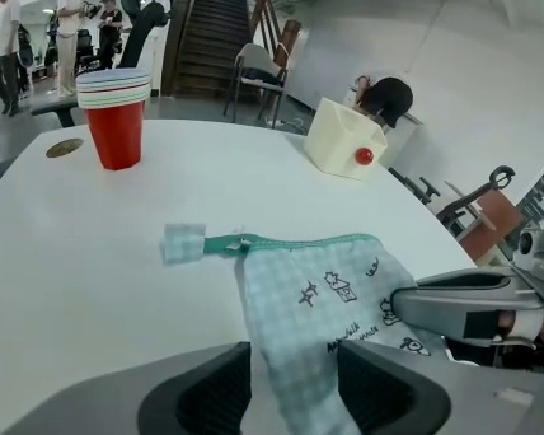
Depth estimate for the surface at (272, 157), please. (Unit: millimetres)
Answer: 313 mm
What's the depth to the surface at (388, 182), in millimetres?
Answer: 432 mm
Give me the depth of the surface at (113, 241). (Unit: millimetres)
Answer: 130 mm
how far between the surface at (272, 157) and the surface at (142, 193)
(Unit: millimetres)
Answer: 202 mm
